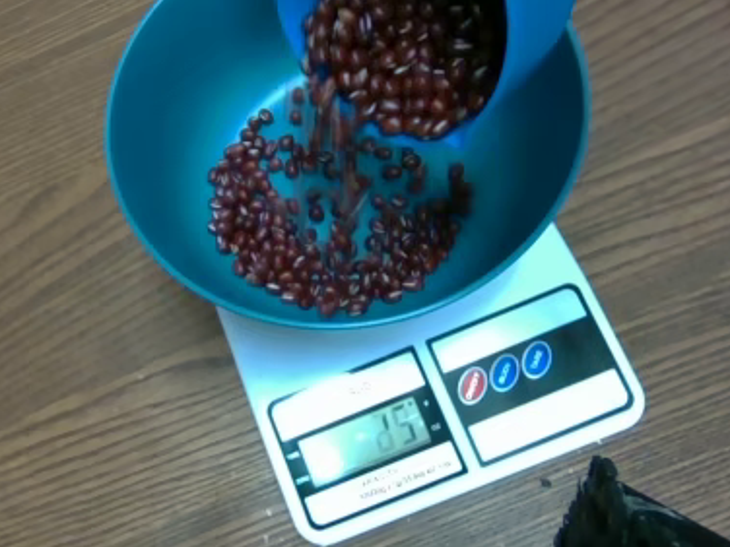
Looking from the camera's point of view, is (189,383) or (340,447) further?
(189,383)

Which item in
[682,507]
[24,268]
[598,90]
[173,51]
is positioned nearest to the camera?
[173,51]

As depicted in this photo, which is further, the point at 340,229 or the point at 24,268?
the point at 24,268

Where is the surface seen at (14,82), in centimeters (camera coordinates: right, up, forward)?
(-20.9, 11.5, 35.3)

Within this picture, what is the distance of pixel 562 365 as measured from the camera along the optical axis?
0.27 meters

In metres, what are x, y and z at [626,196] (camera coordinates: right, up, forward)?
(0.122, 0.036, 0.318)

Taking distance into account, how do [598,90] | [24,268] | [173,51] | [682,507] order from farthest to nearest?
1. [598,90]
2. [24,268]
3. [682,507]
4. [173,51]

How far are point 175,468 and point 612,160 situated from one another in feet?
0.84

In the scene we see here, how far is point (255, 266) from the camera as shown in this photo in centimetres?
25.7

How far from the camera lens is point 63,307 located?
0.30 metres

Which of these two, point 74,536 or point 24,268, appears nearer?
point 74,536

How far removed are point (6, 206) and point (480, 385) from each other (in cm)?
26.4

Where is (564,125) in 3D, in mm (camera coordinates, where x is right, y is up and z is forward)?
(68, 51, 230)

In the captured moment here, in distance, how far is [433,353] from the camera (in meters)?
0.27

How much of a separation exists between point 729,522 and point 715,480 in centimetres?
1.6

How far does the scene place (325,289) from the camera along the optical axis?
0.26 m

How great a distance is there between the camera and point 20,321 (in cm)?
30.3

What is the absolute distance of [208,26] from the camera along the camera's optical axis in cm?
26.0

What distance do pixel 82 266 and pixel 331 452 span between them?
16.2 centimetres

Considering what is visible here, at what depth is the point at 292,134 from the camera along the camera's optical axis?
292 mm

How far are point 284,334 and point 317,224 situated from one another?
5.1cm

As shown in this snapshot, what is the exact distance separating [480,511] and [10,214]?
0.28 m

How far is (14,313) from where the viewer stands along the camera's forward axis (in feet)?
1.00
